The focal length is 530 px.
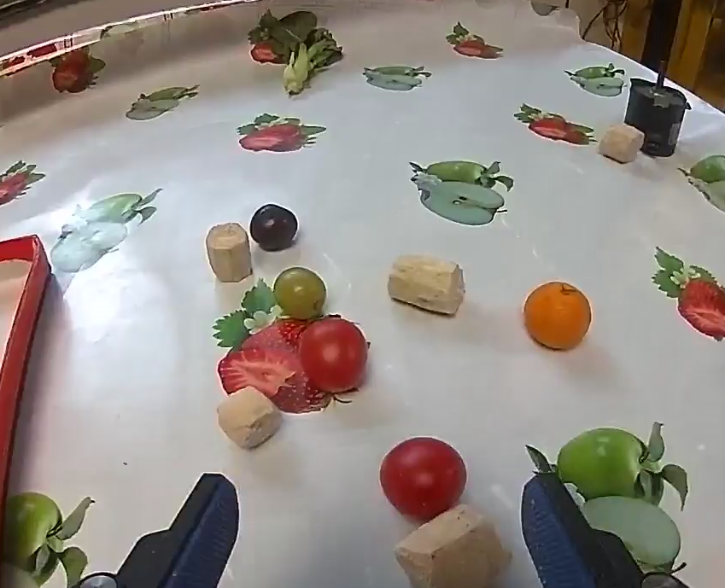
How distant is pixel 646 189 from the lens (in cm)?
39.3

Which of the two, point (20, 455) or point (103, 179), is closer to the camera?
point (20, 455)

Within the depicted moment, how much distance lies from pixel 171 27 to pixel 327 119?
0.299 metres

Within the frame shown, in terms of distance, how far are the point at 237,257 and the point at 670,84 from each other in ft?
1.765

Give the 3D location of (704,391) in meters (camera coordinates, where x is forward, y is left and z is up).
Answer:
(0.237, -0.184, -0.048)

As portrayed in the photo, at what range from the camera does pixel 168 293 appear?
295mm

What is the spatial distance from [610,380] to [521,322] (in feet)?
0.190

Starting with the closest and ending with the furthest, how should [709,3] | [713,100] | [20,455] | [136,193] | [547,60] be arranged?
[20,455], [136,193], [547,60], [709,3], [713,100]

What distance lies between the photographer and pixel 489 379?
246 mm

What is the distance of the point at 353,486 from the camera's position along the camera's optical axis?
20.5cm

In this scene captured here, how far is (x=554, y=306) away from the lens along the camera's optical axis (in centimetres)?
24.8

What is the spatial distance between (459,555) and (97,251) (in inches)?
11.81

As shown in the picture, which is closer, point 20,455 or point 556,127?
point 20,455

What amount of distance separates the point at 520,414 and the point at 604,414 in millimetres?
43

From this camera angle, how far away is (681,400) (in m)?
0.233

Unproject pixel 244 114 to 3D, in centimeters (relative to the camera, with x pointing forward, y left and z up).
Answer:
(49.1, 11.6, 17.8)

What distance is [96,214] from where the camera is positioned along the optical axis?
0.365m

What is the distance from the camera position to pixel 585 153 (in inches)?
17.15

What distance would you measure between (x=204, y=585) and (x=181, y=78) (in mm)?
634

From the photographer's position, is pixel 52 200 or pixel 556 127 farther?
pixel 556 127

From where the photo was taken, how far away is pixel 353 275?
30.4 centimetres

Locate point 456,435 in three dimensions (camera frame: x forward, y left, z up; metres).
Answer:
(0.223, -0.041, -0.062)

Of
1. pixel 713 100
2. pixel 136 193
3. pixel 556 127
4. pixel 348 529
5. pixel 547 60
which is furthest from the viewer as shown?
pixel 713 100
